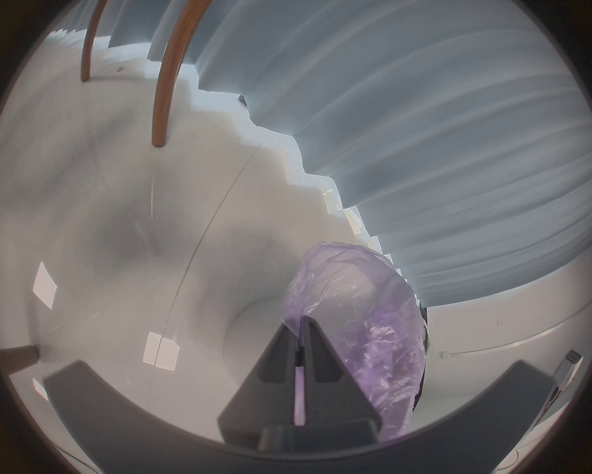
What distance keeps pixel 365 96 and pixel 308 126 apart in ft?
0.56

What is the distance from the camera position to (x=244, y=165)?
0.35 m

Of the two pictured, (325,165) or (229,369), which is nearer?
(229,369)

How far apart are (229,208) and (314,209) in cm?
27.3

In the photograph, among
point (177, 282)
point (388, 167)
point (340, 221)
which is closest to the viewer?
point (177, 282)

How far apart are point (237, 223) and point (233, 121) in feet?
0.97

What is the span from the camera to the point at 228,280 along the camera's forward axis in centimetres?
25.8

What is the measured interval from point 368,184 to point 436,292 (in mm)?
1288

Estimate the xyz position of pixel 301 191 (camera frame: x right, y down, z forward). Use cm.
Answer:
(1.5, -13.7, 46.7)

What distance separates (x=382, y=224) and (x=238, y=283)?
619mm

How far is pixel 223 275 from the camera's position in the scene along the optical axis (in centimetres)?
25.5

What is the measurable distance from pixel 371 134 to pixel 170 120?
462 millimetres

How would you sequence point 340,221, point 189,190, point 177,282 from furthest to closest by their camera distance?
point 340,221, point 189,190, point 177,282

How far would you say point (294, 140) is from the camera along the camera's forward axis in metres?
0.46

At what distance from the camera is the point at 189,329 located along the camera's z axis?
190mm

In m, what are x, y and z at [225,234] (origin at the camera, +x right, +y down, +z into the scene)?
(-0.129, -0.007, 0.277)

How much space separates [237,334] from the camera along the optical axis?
22.9cm

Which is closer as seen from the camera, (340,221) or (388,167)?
(388,167)

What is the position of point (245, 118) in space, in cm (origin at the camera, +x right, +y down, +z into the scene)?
(-14.8, -35.0, 38.8)

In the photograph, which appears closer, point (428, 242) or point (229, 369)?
point (229, 369)

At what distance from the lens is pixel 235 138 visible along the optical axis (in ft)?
1.14

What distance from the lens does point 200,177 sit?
0.875 feet

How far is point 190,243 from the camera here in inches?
9.01
